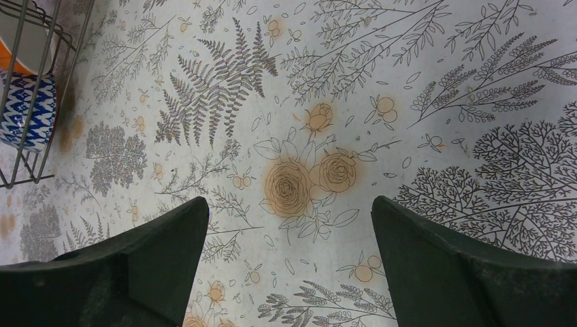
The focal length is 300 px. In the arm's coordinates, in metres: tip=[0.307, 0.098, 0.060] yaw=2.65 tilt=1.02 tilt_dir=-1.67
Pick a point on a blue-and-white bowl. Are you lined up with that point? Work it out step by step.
Blue-and-white bowl: pixel (22, 83)
Where the gripper would land if it went straight down: (335, 196)
Gap right in the picture ≈ -0.366 m
Gap up in the picture ≈ 0.124 m
Picture right, in the arm's axes = (cos(yaw), sin(yaw)) = (cos(2.65), sin(2.65)) = (-0.882, 0.472)
Picture up, in the arm's axes = (-sin(yaw), cos(yaw)) = (-0.472, -0.882)
Move = gap right × picture right + gap up × picture up = -0.366 × (-0.882, 0.472) + 0.124 × (-0.472, -0.882) = (0.264, -0.282) m
New position = tip + move = (0.307, 0.098) + (0.264, -0.282) = (0.571, -0.184) m
Distance to move = √(0.264² + (-0.282)²) = 0.386 m
Lined up (within 0.02 m)? 0.386 ≥ 0.02, so no
